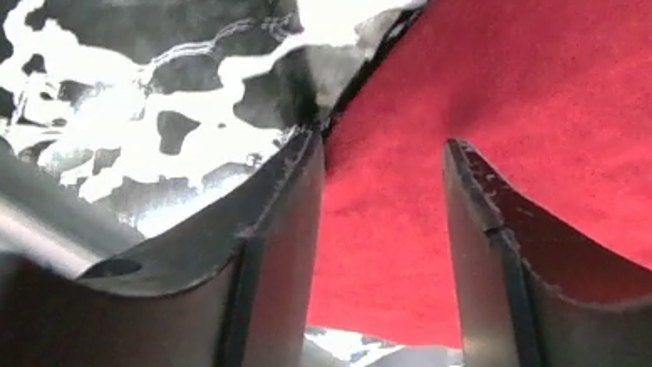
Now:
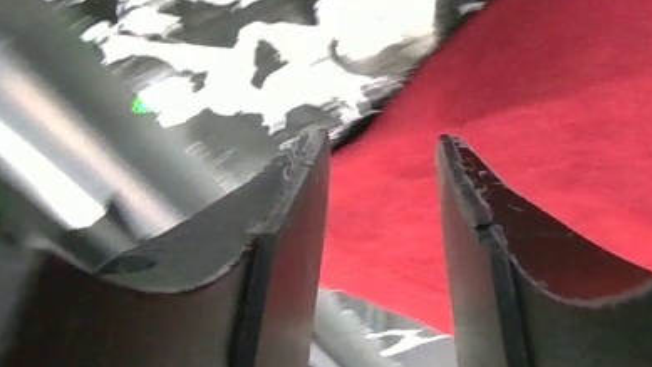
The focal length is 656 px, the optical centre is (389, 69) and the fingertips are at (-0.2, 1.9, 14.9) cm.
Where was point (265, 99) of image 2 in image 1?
[184, 164]
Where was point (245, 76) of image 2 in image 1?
[155, 146]
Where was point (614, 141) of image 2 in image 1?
[533, 154]
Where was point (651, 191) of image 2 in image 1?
[579, 192]
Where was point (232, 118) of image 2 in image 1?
[156, 184]
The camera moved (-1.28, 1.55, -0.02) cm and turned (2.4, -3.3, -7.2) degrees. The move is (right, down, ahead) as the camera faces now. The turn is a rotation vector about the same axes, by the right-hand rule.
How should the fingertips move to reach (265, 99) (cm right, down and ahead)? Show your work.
Same point in image 1: (184, 164)
Lens distortion: small
Without the rotation = (184, 164) rotated by (-2.4, 3.3, 7.2) degrees = (212, 166)
Shift in y = 166 − 99 = 67 px
Pixels from centre = 166 − 69 = 97 px
Depth = (focal length × move down − pixels from centre × move ahead) / shift = (656 × 1.55 − 97 × (-0.02)) / 67 = (1016.8 − (-1.94)) / 67 = 1018.74 / 67 = 15.2 cm
Right of the camera = (x − centre x) × depth / focal length = (265 − 389) × 15.2 / 656 = -2.9 cm
Down from the camera = (y − centre y) × depth / focal length = (99 − 69) × 15.2 / 656 = 0.7 cm
From the fingertips = (right, down, depth) − fingertips = (-2.9, 0.7, 15.2) − (-0.2, 1.9, 14.9) = (-2.7, -1.2, 0.3) cm
If I closed now, would that point be between the fingertips? maybe
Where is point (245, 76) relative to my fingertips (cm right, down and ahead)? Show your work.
Same point in image 1: (155, 146)
Lens distortion: small
Without the rotation = (155, 146) rotated by (-2.4, 3.3, 7.2) degrees = (186, 145)
Shift in y = 145 − 76 = 69 px
Pixels from centre = 145 − 69 = 76 px
Depth = (focal length × move down − pixels from centre × move ahead) / shift = (656 × 1.55 − 76 × (-0.02)) / 69 = (1016.8 − (-1.52)) / 69 = 1018.32 / 69 = 14.8 cm
Right of the camera = (x − centre x) × depth / focal length = (245 − 389) × 14.8 / 656 = -3.2 cm
Down from the camera = (y − centre y) × depth / focal length = (76 − 69) × 14.8 / 656 = 0.2 cm
From the fingertips = (right, down, depth) − fingertips = (-3.2, 0.2, 14.8) − (-0.2, 1.9, 14.9) = (-3.0, -1.7, -0.1) cm
If I closed now, would that point be between the fingertips? maybe
